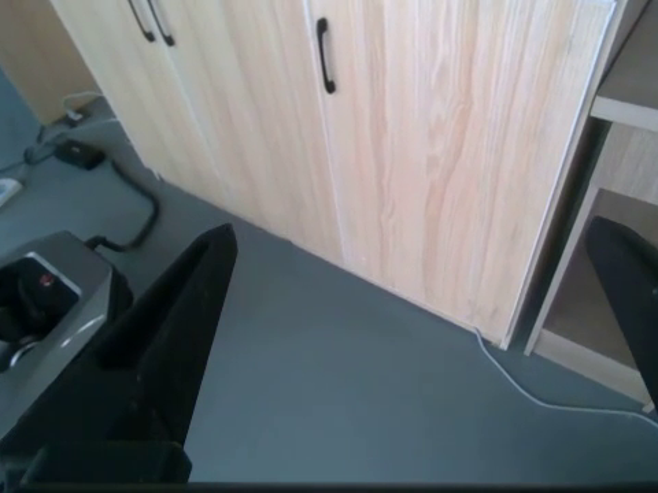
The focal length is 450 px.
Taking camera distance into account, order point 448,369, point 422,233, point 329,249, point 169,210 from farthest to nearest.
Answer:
point 169,210 > point 329,249 > point 448,369 > point 422,233

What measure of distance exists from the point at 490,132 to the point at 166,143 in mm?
870

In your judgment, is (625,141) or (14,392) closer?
(625,141)

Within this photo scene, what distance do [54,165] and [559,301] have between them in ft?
5.11

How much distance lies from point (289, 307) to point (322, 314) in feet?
0.28

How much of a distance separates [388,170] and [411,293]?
13.27 inches

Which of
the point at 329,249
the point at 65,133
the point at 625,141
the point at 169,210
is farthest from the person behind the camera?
the point at 65,133

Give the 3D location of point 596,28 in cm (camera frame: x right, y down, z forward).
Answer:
(29.3, -23.9, 46.8)

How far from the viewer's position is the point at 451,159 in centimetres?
69.8

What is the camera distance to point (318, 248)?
1114 millimetres

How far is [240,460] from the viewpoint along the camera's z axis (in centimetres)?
92.7

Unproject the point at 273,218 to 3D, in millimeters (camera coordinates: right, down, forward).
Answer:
(-131, -70, 1142)

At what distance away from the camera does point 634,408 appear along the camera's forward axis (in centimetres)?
88.1

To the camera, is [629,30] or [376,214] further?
[376,214]

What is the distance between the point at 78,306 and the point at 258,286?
1.272 feet

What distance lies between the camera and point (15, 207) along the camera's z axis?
1447 millimetres

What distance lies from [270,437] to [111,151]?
1.09m

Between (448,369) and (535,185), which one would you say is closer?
(535,185)

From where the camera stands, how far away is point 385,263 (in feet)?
3.25

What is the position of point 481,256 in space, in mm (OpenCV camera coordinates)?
(283, 19, 802)

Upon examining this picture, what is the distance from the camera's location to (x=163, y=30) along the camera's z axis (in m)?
0.91

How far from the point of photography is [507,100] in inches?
22.88

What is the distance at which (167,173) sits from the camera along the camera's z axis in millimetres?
1322
